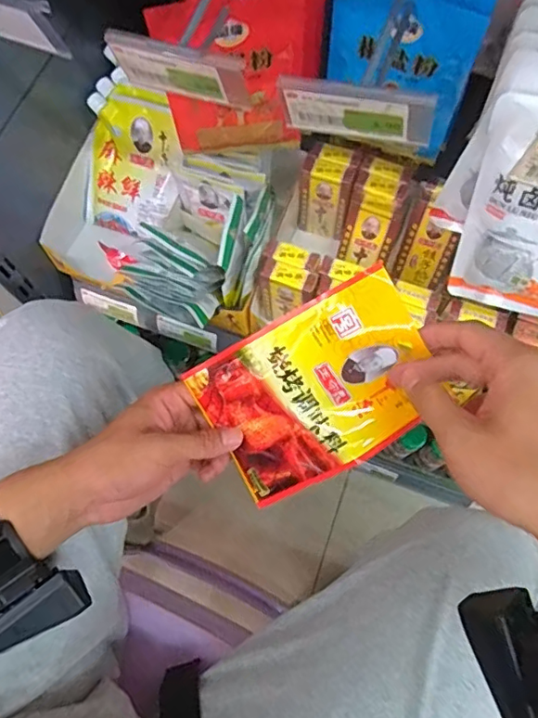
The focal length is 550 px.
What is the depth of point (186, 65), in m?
0.380
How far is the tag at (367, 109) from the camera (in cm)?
35.7
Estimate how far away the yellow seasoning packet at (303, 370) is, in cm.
38.6
